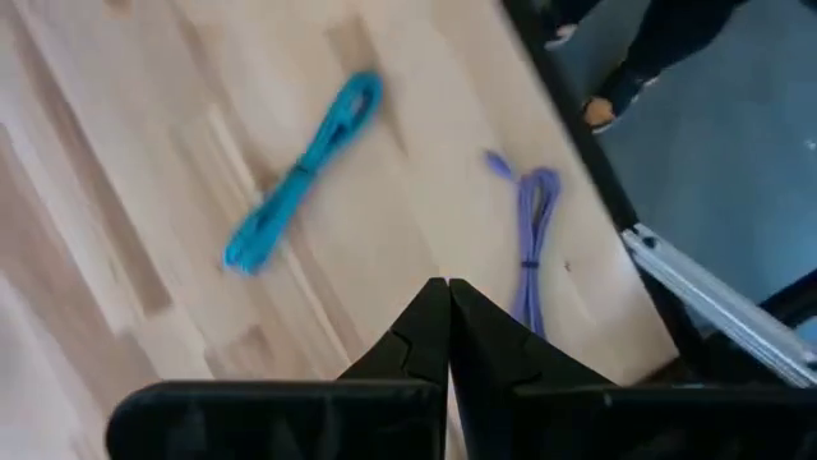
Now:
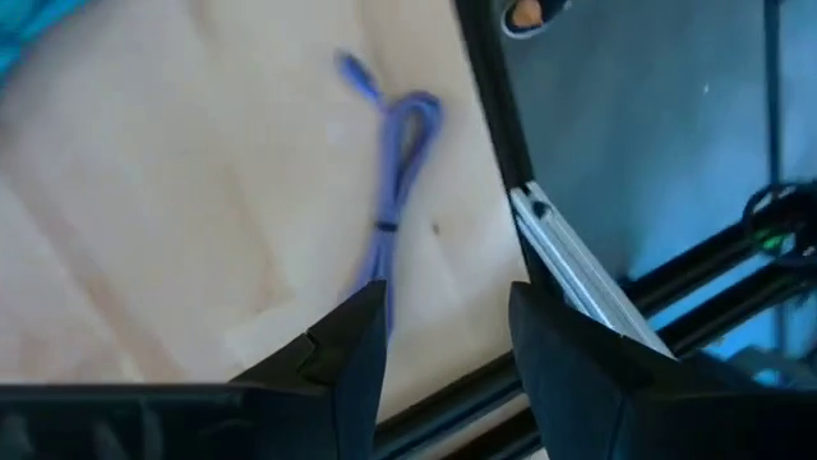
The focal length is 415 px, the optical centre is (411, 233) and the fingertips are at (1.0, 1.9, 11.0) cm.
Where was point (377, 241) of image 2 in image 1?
[525, 276]
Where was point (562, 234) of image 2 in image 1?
[677, 259]
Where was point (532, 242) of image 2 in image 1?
[651, 270]
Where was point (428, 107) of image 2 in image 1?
[548, 177]
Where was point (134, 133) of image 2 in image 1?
[364, 218]
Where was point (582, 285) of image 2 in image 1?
[711, 300]
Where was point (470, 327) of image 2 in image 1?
[612, 348]
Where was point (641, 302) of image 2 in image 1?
[780, 313]
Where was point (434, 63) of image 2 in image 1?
[547, 147]
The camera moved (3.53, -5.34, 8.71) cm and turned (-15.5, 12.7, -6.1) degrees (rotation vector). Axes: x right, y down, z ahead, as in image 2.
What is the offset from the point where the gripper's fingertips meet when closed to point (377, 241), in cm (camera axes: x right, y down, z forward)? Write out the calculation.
Match in image 1: (525, 276)
Lens distortion: small
With the camera's turn undone = (525, 276) rotated by (15.5, -12.7, 6.1) degrees = (431, 170)
Disparity in y = 170 - 241 = -71 px
Pixels from centre = 170 - 233 = -63 px
Depth = (focal length · move down - pixels from centre · move ahead) / disparity = (415 · (-5.34) - (-63) · 8.71) / (-71) = (-2216.1 - (-548.73)) / (-71) = -1667.37 / (-71) = 23.5 cm
Right of the camera = (x - centre x) · depth / focal length = (377 - 411) · 23.5 / 415 = -1.9 cm
Down from the camera = (y - centre y) · depth / focal length = (241 - 233) · 23.5 / 415 = 0.5 cm
Offset = (right, down, depth) - fingertips = (-1.9, 0.5, 23.5) - (1.0, 1.9, 11.0) = (-2.9, -1.4, 12.5) cm
Would closing now pinch that exact spot? no
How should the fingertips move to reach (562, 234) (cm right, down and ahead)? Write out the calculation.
Match in image 1: (677, 259)
Lens distortion: small
With the camera's turn undone = (677, 259) rotated by (15.5, -12.7, 6.1) degrees = (566, 170)
Disparity in y = 170 - 234 = -64 px
Pixels from centre = 170 - 233 = -63 px
Depth = (focal length · move down - pixels from centre · move ahead) / disparity = (415 · (-5.34) - (-63) · 8.71) / (-64) = (-2216.1 - (-548.73)) / (-64) = -1667.37 / (-64) = 26.1 cm
Right of the camera = (x - centre x) · depth / focal length = (562 - 411) · 26.1 / 415 = 9.5 cm
Down from the camera = (y - centre y) · depth / focal length = (234 - 233) · 26.1 / 415 = 0.1 cm
Offset = (right, down, depth) - fingertips = (9.5, 0.1, 26.1) - (1.0, 1.9, 11.0) = (8.5, -1.8, 15.1) cm
Would closing now pinch that exact spot? no
